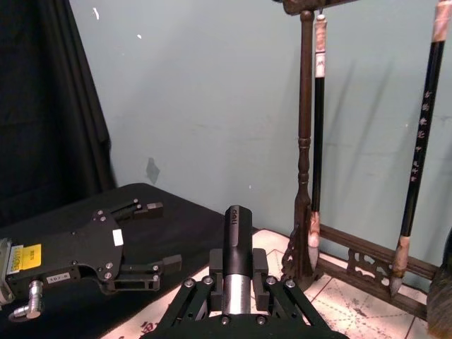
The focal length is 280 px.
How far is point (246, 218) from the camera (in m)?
0.171
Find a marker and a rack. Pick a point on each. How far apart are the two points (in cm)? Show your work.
Marker: at (237, 260), depth: about 15.6 cm
Rack: at (305, 155), depth: about 29.6 cm
Gap in the image plane: about 10.4 cm
Depth gap = 29.6 - 15.6 = 14.0 cm
Straight-line distance = sqrt(gap in the image plane^2 + depth gap^2) = sqrt(10.4^2 + 14.0^2) = 17.4 cm
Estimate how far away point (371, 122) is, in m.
0.339
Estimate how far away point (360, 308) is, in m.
0.328
